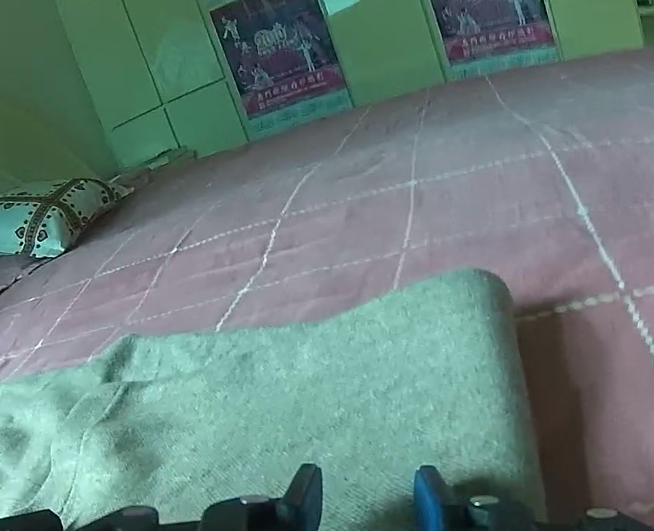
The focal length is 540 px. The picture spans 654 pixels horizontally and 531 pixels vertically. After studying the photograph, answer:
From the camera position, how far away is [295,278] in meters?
0.468

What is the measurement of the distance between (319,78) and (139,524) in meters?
2.000

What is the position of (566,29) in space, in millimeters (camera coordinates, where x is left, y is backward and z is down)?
(-834, -1684, -892)

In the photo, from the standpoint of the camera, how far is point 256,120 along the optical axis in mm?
2043

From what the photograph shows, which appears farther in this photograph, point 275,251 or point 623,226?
point 275,251

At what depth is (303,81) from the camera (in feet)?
6.394

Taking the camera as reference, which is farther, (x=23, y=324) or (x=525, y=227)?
(x=23, y=324)

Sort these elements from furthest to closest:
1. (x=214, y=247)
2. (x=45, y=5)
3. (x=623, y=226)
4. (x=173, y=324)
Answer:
(x=45, y=5), (x=214, y=247), (x=173, y=324), (x=623, y=226)

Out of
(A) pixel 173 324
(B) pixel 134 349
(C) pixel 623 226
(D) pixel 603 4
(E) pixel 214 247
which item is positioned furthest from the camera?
(D) pixel 603 4

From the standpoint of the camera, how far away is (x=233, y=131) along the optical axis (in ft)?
6.810

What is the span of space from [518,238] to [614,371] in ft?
0.589

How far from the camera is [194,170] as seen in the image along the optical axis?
1.330 m

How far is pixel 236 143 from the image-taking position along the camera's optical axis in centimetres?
209.6

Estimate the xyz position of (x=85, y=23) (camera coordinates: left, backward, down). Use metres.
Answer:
(1.023, -1.959, -1.061)

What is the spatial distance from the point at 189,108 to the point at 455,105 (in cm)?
140.5

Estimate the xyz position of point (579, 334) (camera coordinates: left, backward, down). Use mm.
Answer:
(-131, -257, 33)

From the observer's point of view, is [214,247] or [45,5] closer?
[214,247]

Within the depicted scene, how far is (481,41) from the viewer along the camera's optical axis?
69.73 inches

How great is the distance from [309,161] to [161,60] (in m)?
1.454

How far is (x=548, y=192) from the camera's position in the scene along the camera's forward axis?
451 millimetres

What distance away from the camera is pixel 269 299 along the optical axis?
0.452m

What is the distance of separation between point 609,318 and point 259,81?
191.5 cm

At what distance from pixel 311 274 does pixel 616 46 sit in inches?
71.24
